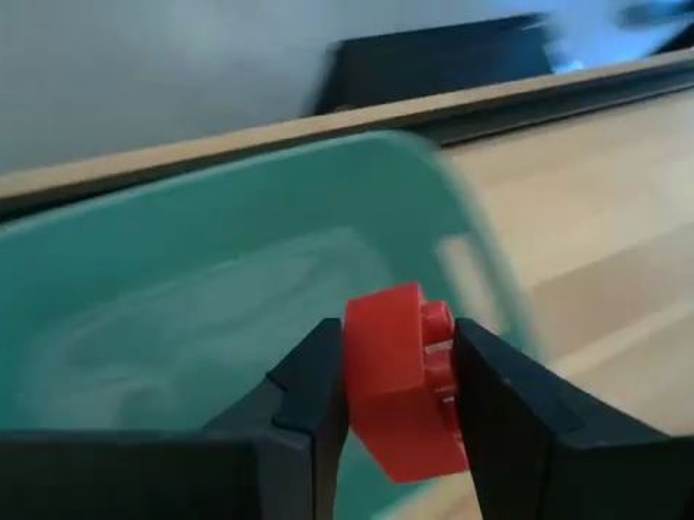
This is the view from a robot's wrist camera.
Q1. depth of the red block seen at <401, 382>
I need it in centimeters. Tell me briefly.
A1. The red block seen at <401, 382> appears at a camera distance of 8.7 cm.

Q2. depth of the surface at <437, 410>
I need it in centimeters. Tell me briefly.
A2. The surface at <437, 410> appears at a camera distance of 8.9 cm.

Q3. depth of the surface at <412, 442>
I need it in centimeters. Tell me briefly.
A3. The surface at <412, 442> appears at a camera distance of 9.5 cm.

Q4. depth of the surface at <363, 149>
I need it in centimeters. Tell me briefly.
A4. The surface at <363, 149> appears at a camera distance of 20.0 cm.

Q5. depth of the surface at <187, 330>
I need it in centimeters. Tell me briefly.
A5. The surface at <187, 330> appears at a camera distance of 22.8 cm.

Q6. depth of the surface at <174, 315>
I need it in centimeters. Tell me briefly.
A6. The surface at <174, 315> appears at a camera distance of 22.8 cm.

